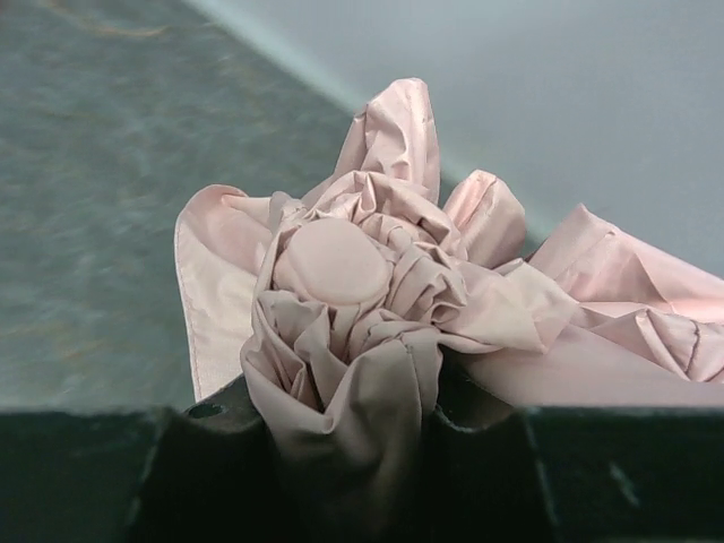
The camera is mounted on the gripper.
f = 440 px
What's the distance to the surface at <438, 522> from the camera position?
about 7.0 centimeters
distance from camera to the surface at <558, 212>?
about 61.8 centimeters
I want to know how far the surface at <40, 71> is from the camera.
about 42.1 centimeters
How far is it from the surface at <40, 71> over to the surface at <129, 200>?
about 15.4 centimeters
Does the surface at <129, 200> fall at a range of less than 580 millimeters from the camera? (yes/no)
yes
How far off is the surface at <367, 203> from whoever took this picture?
about 11.4 centimeters
